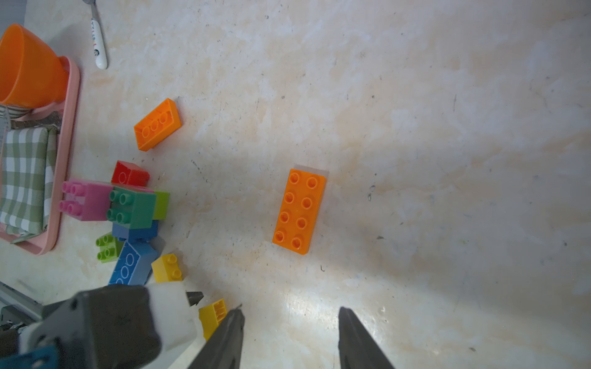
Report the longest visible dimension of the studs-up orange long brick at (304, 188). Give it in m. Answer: About 0.062 m
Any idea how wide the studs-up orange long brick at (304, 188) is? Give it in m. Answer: About 0.032 m
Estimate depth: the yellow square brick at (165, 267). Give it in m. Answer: About 0.217 m
